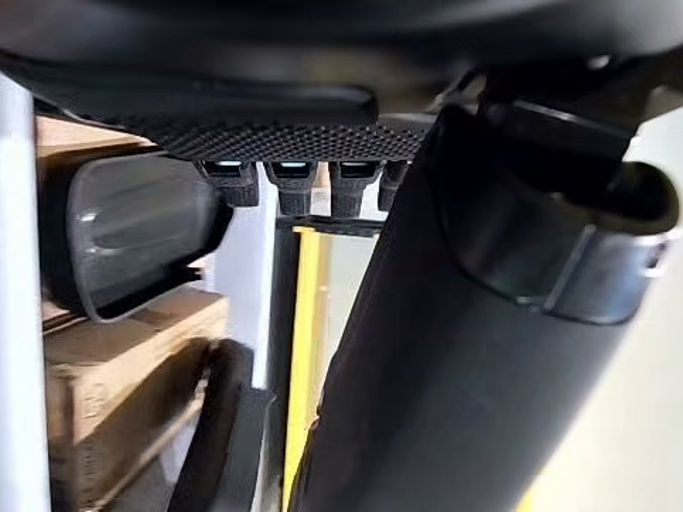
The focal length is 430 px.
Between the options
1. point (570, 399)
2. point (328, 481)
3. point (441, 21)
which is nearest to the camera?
point (441, 21)

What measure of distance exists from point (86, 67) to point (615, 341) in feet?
0.271

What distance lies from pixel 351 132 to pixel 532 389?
5.2cm

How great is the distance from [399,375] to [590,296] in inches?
1.21

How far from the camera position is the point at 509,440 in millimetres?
71

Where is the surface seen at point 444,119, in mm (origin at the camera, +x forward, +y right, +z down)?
(62, 15, -20)

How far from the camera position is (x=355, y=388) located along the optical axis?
0.080m

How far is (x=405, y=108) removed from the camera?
62 mm

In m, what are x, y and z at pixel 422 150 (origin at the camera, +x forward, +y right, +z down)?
(0.066, 0.012, -0.016)

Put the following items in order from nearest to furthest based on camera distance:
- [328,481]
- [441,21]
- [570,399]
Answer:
[441,21]
[570,399]
[328,481]

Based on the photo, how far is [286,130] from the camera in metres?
0.077

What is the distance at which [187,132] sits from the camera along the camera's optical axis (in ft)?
0.261

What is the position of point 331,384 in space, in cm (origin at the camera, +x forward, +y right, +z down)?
(8.9, -0.2, 2.6)

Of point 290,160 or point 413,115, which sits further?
point 290,160

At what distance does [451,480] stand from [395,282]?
0.122 feet

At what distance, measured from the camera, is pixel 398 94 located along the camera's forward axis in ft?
0.193

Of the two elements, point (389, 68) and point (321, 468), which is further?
point (321, 468)

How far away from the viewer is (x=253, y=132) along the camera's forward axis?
0.079m

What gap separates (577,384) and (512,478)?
2.2 centimetres

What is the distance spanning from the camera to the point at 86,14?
1.91 inches

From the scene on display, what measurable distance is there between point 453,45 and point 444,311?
1.41 inches

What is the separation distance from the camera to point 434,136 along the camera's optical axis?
6.3 cm

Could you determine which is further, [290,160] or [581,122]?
[290,160]
